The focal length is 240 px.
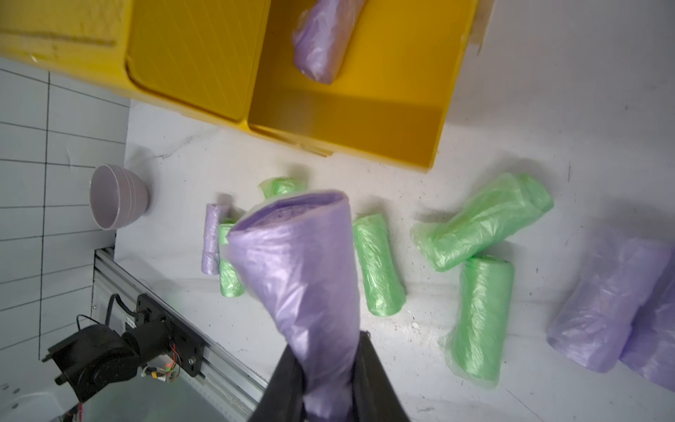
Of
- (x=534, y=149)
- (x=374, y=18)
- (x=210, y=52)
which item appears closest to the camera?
(x=210, y=52)

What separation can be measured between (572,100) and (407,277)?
0.707ft

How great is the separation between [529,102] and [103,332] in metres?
0.62

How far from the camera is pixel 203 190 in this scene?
40.9 centimetres

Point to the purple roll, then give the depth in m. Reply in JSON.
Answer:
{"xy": [302, 278], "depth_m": 0.068}

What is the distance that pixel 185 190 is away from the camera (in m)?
0.43

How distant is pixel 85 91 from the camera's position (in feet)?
1.62

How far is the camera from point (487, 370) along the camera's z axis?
0.21 m

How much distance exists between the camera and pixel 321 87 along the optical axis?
0.22 metres

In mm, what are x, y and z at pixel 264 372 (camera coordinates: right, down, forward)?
(-99, 232, 363)

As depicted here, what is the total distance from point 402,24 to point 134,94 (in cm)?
19.5

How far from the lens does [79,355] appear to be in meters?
0.34

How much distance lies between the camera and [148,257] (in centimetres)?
48.4

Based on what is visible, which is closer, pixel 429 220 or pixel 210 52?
pixel 210 52

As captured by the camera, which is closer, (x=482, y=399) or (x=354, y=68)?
(x=354, y=68)

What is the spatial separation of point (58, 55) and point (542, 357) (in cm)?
42.9

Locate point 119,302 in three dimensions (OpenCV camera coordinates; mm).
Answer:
(-432, 176, 486)

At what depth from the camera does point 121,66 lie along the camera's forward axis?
0.11m
